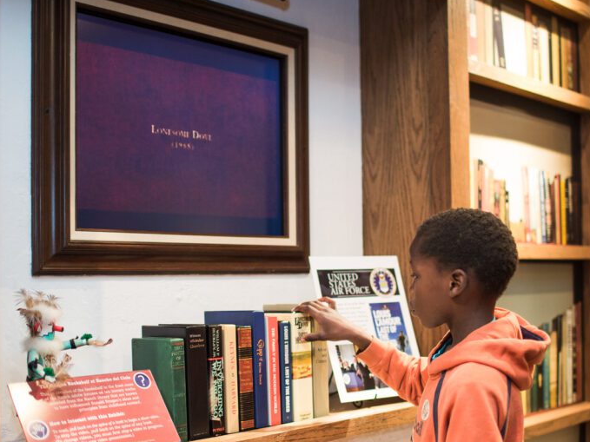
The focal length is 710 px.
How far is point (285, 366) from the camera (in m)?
1.634
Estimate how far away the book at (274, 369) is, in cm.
160.6
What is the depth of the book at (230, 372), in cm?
152.7
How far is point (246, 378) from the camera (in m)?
1.560
